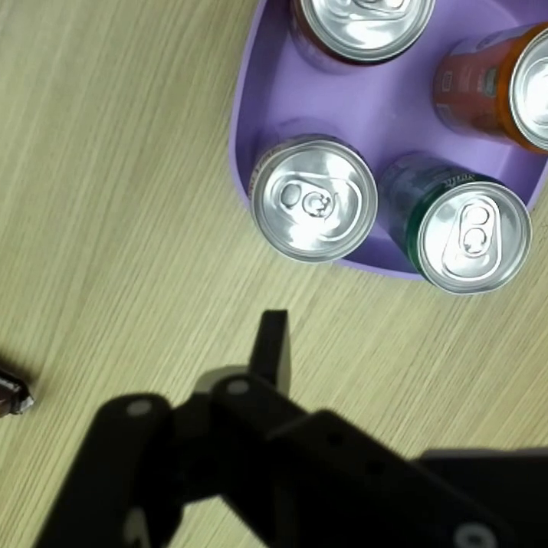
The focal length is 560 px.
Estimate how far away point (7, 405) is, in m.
0.345
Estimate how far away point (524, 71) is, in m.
0.237
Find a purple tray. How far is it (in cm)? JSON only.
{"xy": [339, 100], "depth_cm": 33.2}
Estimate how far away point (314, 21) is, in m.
0.216
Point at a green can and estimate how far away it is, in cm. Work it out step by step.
Position in the image: (454, 215)
Edges: (429, 281), (470, 171)
Size in pixels = √((470 − 429)² + (281 − 171)²) = 117 px
Physical size ≈ 5.3 cm
Depth = focal length × physical size / size in pixels = 560 × 5.3 / 117 = 25.4 cm
